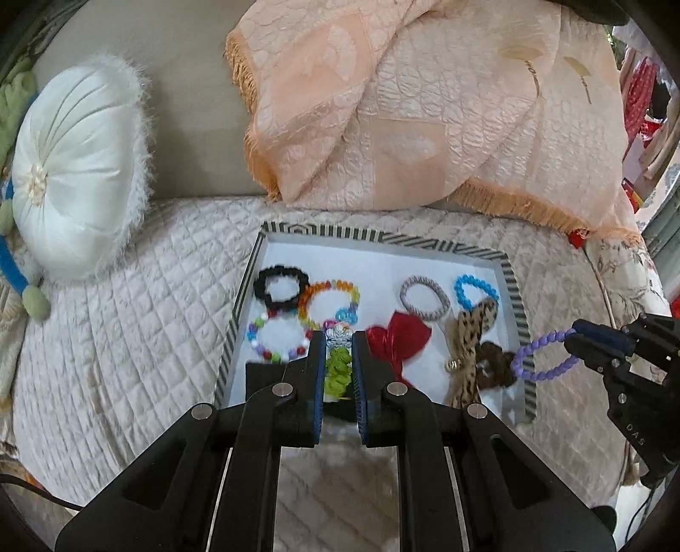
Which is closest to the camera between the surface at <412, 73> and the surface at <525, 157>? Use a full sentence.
Out of the surface at <412, 73> and the surface at <525, 157>, closest to the camera is the surface at <412, 73>.
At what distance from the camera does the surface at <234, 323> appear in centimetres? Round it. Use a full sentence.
The distance from the camera to the surface at <234, 323> is 25 cm.
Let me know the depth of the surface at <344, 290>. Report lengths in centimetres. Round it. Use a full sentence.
The surface at <344, 290> lies at roughly 30 cm from the camera.
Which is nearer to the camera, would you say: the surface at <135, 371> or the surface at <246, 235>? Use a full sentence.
Comparing the surface at <135, 371> with the surface at <246, 235>, the nearer to the camera is the surface at <135, 371>.
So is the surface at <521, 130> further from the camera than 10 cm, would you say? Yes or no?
Yes.
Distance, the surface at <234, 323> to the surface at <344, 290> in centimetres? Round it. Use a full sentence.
The distance from the surface at <234, 323> to the surface at <344, 290> is 13 cm.
